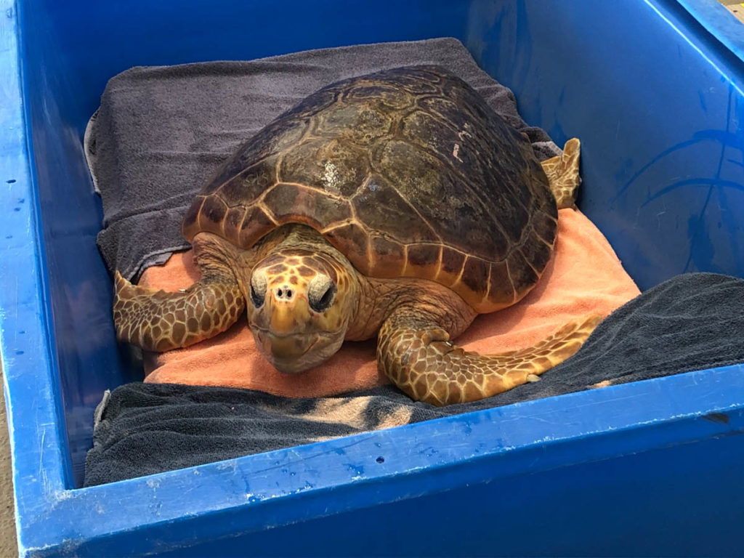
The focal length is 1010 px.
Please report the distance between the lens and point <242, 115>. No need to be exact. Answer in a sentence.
I'd say 196cm.
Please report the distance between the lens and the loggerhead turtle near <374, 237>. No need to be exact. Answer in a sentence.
I'd say 138cm.
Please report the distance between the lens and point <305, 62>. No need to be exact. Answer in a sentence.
I'd say 209cm.
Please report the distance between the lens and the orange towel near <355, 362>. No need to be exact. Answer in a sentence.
I'd say 146cm.
